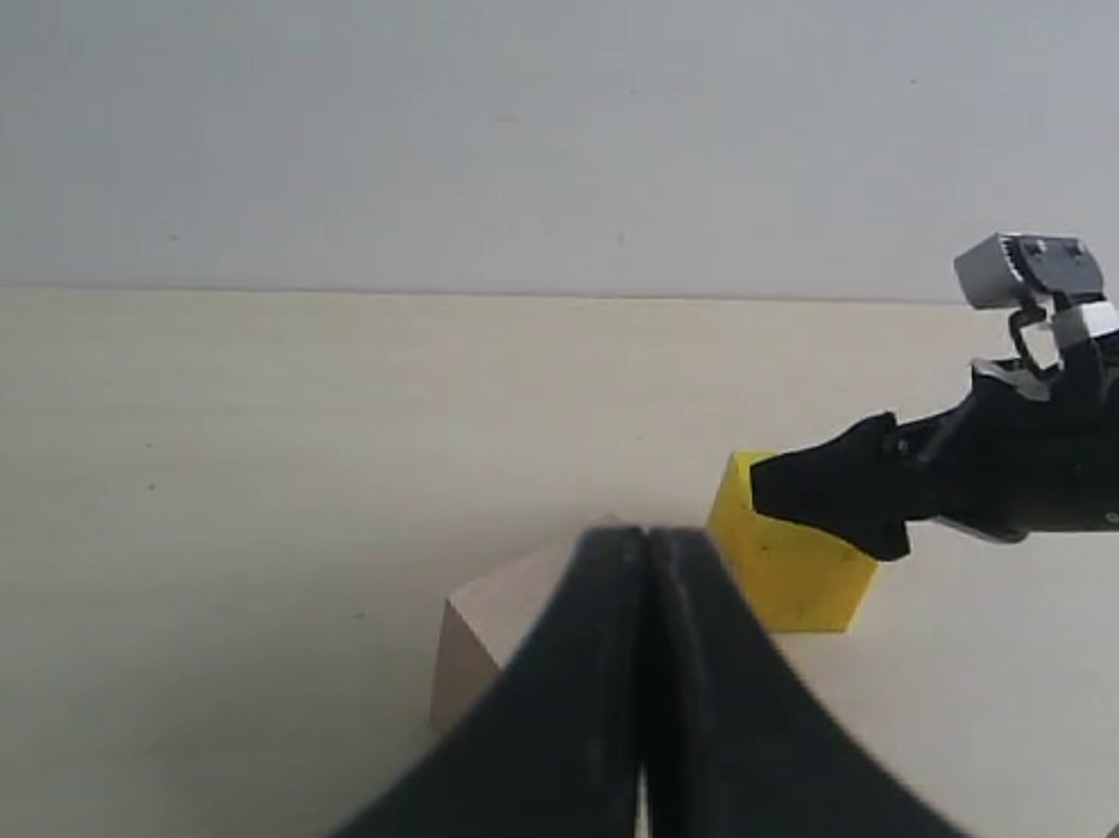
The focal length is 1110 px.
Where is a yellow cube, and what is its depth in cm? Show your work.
Position in the image: (800, 578)
Edges: (718, 488), (848, 624)
Size in the image = sqrt((848 - 718)^2 + (624 - 488)^2) = 188 px
Physical size ≈ 9.1 cm
Distance from the camera = focal length * physical size / size in the image = 1110 * 9.1 / 188 = 53.7 cm
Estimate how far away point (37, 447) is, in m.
0.524
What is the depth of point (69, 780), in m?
0.409
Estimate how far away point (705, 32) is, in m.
0.609
